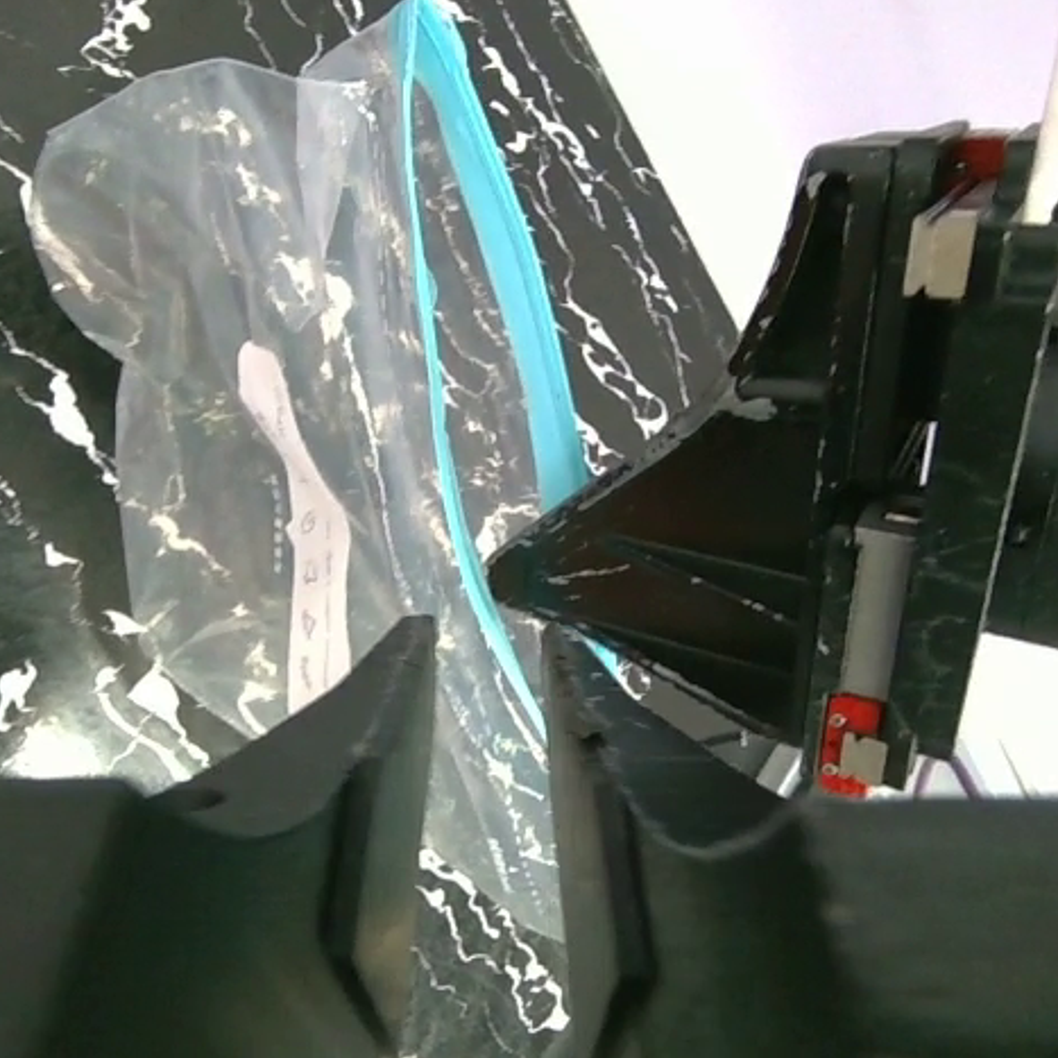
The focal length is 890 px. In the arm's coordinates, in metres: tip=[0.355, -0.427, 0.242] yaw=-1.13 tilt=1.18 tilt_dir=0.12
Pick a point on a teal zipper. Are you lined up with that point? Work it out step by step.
Teal zipper: at (433, 50)
Going straight down, the gripper lands at: (116, 678)
Gap right in the picture ≈ -0.016 m (measured in the arm's xy plane; from this camera angle, the point appears right of the landing spot)
Gap up in the picture ≈ 0.107 m
Picture right, in the arm's axes = (cos(yaw), sin(yaw)) = (cos(-1.13), sin(-1.13)) = (0.427, -0.904)
Picture up, in the arm's axes = (-sin(yaw), cos(yaw)) = (0.904, 0.427)
Move = gap right × picture right + gap up × picture up = -0.016 × (0.427, -0.904) + 0.107 × (0.904, 0.427) = (0.090, 0.060) m
New position = tip + move = (0.355, -0.427) + (0.090, 0.060) = (0.445, -0.367) m
Length of the move = √(0.090² + 0.060²) = 0.108 m
Lined up (within 0.02 m)? 0.108 ≥ 0.02, so no
